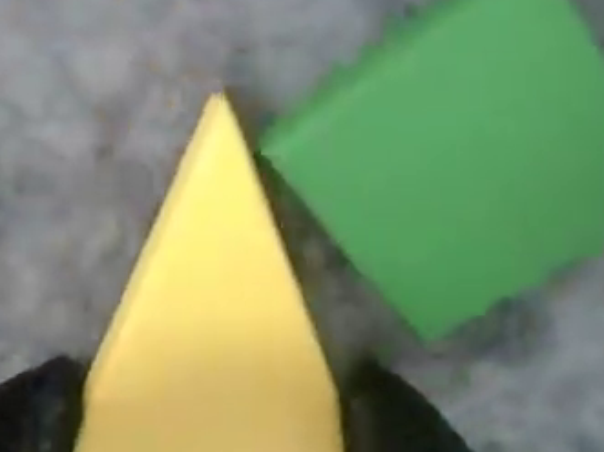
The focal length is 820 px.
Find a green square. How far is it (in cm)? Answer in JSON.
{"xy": [473, 148], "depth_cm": 9.4}
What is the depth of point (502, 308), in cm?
11.3
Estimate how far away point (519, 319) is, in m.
0.113
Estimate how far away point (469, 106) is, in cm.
9.2
